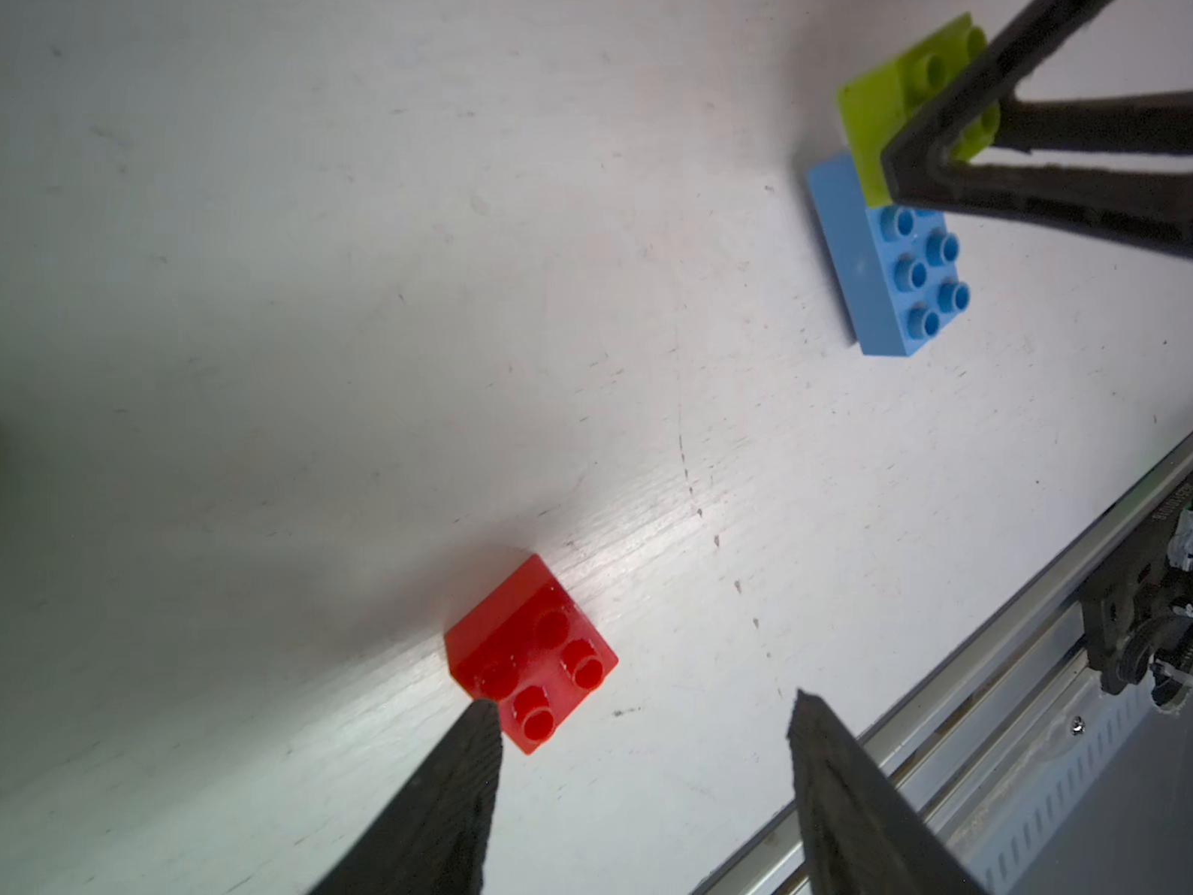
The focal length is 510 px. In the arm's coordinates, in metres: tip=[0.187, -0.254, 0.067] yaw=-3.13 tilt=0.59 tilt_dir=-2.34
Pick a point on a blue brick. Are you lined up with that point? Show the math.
Blue brick: pixel (892, 248)
Going straight down, the gripper lands at: (590, 640)
Gap right in the image: about 0.097 m
Gap up in the image: about 0.102 m
Image right, in the arm's axes = (cos(yaw), sin(yaw)) = (cos(-3.13), sin(-3.13)) = (-1.000, -0.012)
Image up, in the arm's axes = (-sin(yaw), cos(yaw)) = (0.012, -1.000)
Move = gap right * image right + gap up * image up = 0.097 * (-1.000, -0.012) + 0.102 * (0.012, -1.000) = (-0.096, -0.103) m
Goal = tip + move = (0.187, -0.254) + (-0.096, -0.103) = (0.091, -0.357) m
Distance to move = sqrt((-0.096)^2 + (-0.103)^2) = 0.141 m
Lined up (within 0.02 m)? 0.141 >= 0.02, so no
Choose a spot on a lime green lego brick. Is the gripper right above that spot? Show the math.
Lime green lego brick: pixel (886, 95)
Going straight down, the gripper lands at: (590, 640)
Gap right in the image: about 0.076 m
Gap up in the image: about 0.132 m
Image right, in the arm's axes = (cos(yaw), sin(yaw)) = (cos(-3.13), sin(-3.13)) = (-1.000, -0.012)
Image up, in the arm's axes = (-sin(yaw), cos(yaw)) = (0.012, -1.000)
Move = gap right * image right + gap up * image up = 0.076 * (-1.000, -0.012) + 0.132 * (0.012, -1.000) = (-0.074, -0.133) m
Goal = tip + move = (0.187, -0.254) + (-0.074, -0.133) = (0.113, -0.387) m
Distance to move = sqrt((-0.074)^2 + (-0.133)^2) = 0.152 m
Lined up (within 0.02 m)? 0.152 >= 0.02, so no
